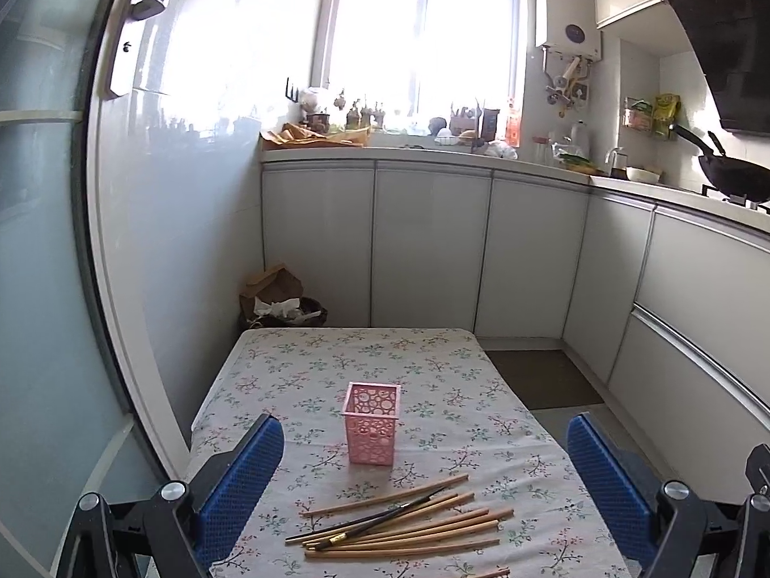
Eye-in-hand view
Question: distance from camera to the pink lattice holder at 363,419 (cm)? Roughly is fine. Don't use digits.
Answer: forty-five centimetres

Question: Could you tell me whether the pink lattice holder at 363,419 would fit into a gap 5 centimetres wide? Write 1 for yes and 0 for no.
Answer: 0

